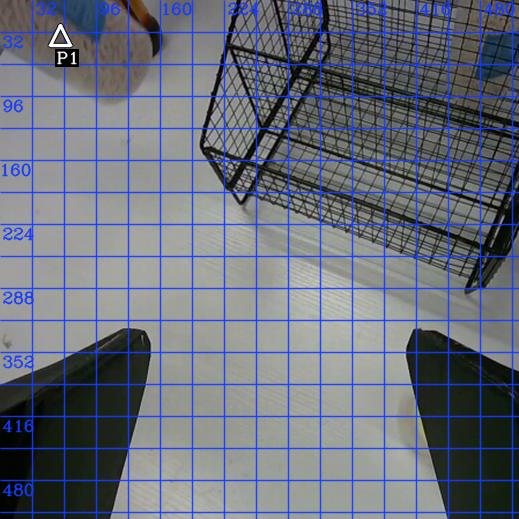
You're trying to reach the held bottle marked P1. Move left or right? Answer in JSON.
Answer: {"estimate": "left"}
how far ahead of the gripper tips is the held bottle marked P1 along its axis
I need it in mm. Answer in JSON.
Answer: {"estimate_mm": 169}
